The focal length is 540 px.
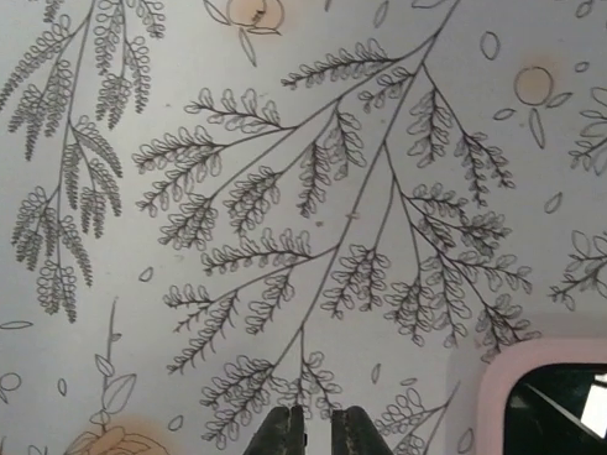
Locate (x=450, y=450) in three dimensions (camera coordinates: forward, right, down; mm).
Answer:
(128, 36, 54)

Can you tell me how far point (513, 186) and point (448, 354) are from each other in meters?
0.043

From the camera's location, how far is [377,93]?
0.416ft

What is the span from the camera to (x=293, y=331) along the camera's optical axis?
0.129m

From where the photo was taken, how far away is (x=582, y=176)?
0.409 ft

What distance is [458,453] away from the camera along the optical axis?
127mm

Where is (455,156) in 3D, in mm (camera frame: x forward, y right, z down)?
(126, 36, -17)

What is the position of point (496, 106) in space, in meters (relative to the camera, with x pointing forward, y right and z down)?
(0.125, 0.045, -0.028)

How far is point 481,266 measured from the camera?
0.126m

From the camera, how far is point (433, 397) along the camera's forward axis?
0.418 feet

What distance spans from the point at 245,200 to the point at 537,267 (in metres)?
0.071

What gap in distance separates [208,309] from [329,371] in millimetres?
33

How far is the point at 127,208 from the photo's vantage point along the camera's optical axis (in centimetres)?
13.1

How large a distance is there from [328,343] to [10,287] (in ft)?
0.263

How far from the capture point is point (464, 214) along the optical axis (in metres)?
0.126

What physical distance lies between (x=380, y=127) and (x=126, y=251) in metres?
0.068

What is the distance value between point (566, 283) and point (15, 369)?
137 millimetres

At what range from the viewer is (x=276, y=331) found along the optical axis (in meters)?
0.129
